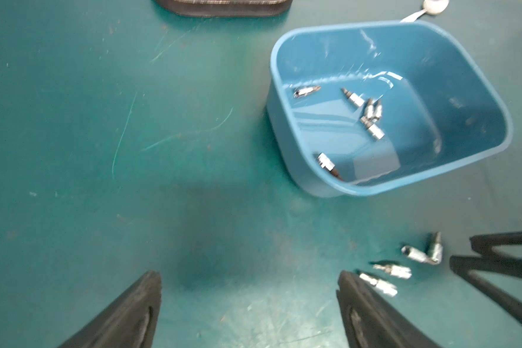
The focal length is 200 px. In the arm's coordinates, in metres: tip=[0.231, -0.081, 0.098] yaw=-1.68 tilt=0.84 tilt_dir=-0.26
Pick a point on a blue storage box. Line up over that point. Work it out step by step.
Blue storage box: at (445, 123)
Going straight down, the gripper lands at: (234, 270)
Gap right in the picture: about 0.261 m
Gap up in the picture: about 0.154 m
Picture right, in the arm's axes = (cos(yaw), sin(yaw)) = (cos(-1.68), sin(-1.68)) = (-0.109, -0.994)
Picture up, in the arm's axes = (-sin(yaw), cos(yaw)) = (0.994, -0.109)
Move = gap right * picture right + gap up * picture up = 0.261 * (-0.109, -0.994) + 0.154 * (0.994, -0.109) = (0.125, -0.276) m
Target = tip + move = (0.231, -0.081) + (0.125, -0.276) = (0.356, -0.357) m
Length of the move = sqrt(0.125^2 + (-0.276)^2) = 0.303 m
Already lined up (within 0.02 m)? 0.303 >= 0.02, so no
